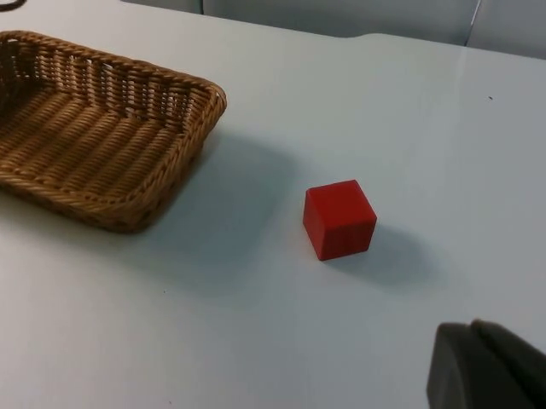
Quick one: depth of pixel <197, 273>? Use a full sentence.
From where the picture was taken, pixel <197, 273> is about 472 mm away.
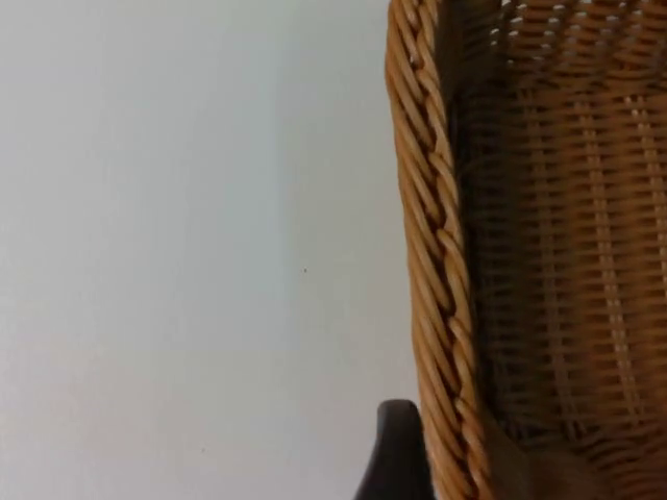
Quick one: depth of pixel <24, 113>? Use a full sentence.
From where the picture was taken, pixel <24, 113> is about 238 mm away.
